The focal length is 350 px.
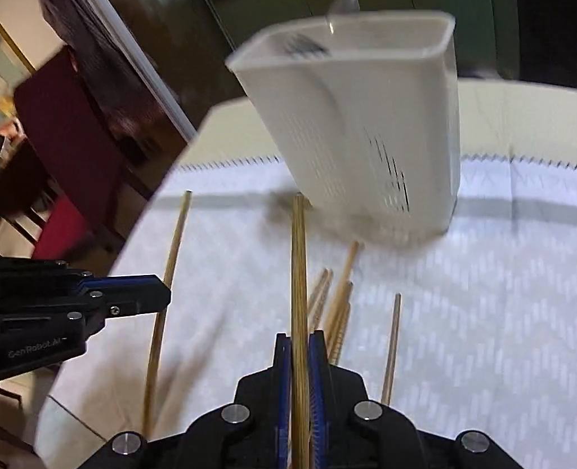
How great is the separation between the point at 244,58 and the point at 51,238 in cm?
127.8

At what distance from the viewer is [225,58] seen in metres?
1.472

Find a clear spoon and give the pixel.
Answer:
[345,5]

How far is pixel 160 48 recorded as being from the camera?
1.000 metres

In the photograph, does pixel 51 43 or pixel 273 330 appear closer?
pixel 273 330

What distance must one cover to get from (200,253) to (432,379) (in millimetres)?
241

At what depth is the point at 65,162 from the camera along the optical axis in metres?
0.927

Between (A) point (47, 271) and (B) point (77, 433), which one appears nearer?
(A) point (47, 271)

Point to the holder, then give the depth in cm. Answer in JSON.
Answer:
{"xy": [365, 115], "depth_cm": 18.9}

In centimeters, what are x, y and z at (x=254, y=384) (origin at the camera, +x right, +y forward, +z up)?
(-1.0, 9.1, -4.2)

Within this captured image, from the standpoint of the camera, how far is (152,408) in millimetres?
250

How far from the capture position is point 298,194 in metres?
0.334

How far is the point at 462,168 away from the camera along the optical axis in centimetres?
28.0

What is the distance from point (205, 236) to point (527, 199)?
1.001 feet

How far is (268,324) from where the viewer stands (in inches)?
10.26

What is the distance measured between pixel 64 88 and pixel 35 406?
1499mm

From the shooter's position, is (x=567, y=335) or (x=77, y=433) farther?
(x=77, y=433)

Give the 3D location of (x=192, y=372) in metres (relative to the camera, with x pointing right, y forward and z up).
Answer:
(-0.079, 0.259, -0.111)

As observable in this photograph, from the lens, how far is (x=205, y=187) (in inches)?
15.83
